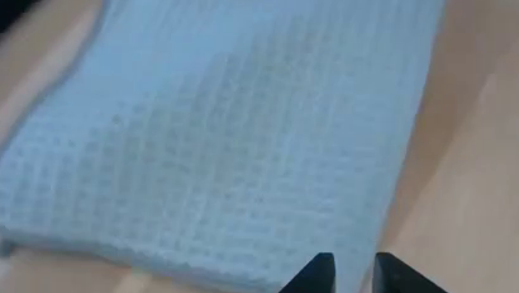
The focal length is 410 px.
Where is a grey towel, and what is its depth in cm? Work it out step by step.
Location: (227, 124)
Opposite edges: (69, 72), (406, 147)
Span in pixels = √((406 − 69)² + (147 − 72)²) = 345 px
Physical span ≈ 18.0 cm
Depth = focal length × physical span ÷ span in pixels = 410 × 18.0 ÷ 345 = 21.4 cm
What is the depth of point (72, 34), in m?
0.235
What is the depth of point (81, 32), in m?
0.236
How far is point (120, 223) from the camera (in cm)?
18.6
